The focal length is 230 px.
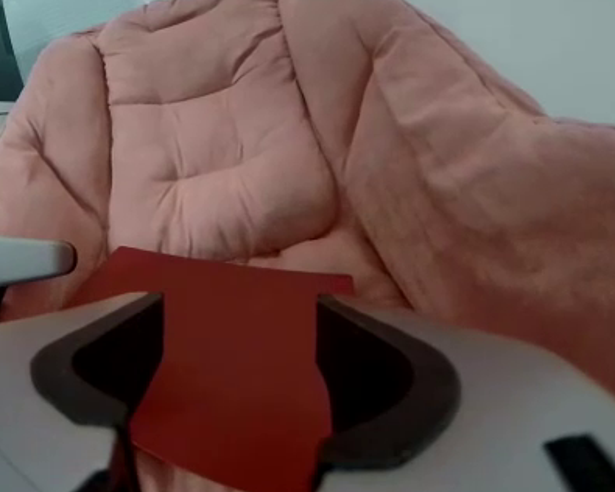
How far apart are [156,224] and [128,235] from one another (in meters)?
0.04

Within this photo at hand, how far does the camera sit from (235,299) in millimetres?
194

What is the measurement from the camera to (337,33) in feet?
0.76

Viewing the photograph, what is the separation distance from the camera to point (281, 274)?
0.700ft

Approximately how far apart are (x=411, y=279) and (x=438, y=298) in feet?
0.10

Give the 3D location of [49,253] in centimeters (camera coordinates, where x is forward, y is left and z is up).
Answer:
(9.1, 15.3, -1.6)

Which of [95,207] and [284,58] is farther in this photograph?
[284,58]

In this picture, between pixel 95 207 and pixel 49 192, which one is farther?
pixel 95 207

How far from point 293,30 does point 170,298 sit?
0.41 m

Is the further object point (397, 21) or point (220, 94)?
point (220, 94)

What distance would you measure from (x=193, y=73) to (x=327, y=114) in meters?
0.23

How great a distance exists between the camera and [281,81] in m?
0.30

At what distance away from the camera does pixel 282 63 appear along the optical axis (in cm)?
30.1

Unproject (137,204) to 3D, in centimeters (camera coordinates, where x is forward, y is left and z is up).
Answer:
(27.6, 24.2, 4.9)

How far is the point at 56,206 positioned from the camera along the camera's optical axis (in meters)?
0.18

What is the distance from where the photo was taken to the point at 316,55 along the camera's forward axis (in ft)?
0.86

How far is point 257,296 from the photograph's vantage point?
198mm

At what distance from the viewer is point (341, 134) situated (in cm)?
28.4

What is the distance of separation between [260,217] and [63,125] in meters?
0.33

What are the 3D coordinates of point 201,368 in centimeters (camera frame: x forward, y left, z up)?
(15.3, 6.8, -9.0)

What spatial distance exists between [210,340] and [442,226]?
6.96 inches
